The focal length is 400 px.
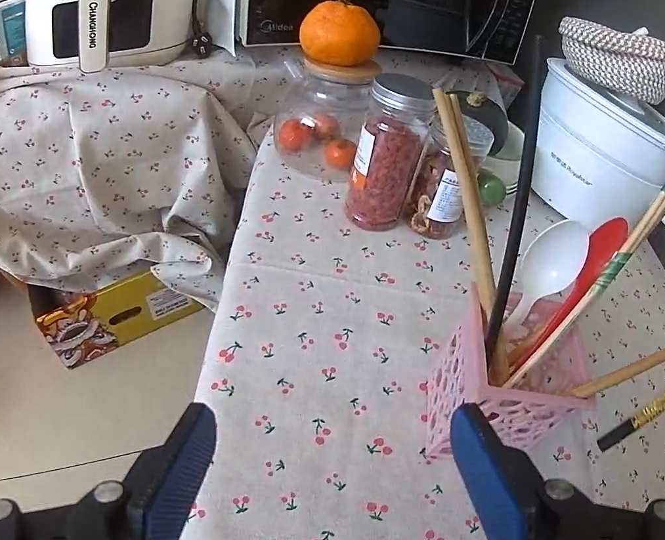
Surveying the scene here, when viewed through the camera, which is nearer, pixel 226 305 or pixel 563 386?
pixel 563 386

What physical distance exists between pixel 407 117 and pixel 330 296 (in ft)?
0.53

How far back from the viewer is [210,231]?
578 millimetres

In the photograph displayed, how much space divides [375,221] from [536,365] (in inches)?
8.88

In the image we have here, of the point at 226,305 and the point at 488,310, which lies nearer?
the point at 488,310

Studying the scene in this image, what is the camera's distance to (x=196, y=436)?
0.10 metres

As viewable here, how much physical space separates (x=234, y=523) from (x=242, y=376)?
104 mm

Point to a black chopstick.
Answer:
[521,183]

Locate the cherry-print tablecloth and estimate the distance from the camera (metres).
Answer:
(322, 353), 0.294 metres

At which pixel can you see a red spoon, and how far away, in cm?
[596,261], 19.7 cm

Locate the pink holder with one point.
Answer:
[507,384]

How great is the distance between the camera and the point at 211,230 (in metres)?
0.57

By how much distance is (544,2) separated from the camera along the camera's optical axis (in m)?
0.61

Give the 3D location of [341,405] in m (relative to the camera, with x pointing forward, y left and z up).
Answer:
(0.268, -0.006, -0.094)

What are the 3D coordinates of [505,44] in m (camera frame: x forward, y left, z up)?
(0.535, -0.276, 0.370)

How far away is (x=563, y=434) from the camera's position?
0.27m

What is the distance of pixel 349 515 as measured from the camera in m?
0.21

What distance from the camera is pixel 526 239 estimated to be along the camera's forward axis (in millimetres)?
433

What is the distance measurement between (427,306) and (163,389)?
0.44 meters

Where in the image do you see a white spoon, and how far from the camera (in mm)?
[549, 261], 210 mm

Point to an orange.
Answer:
(340, 31)

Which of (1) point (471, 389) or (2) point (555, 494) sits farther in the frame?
(1) point (471, 389)

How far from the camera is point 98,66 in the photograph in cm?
35.1
